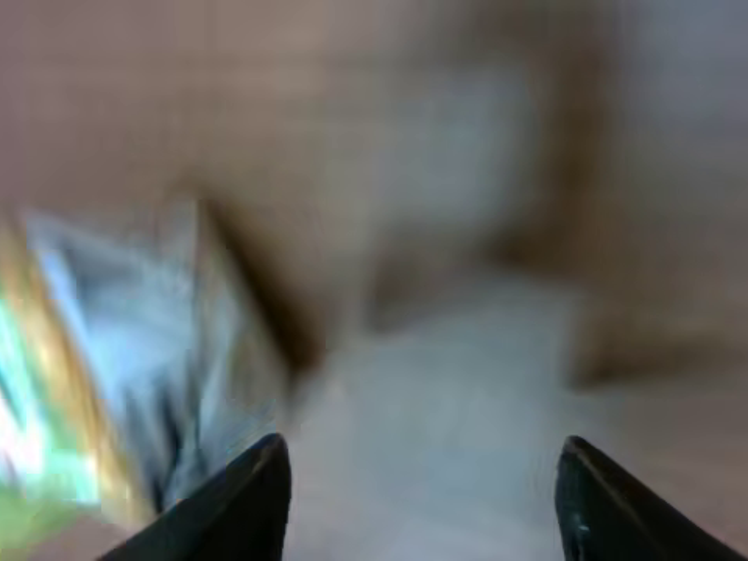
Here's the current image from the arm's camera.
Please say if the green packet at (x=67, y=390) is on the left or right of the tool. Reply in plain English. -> To center on the green packet at (x=67, y=390), the arm must translate left.
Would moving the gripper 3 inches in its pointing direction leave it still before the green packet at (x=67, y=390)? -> No.
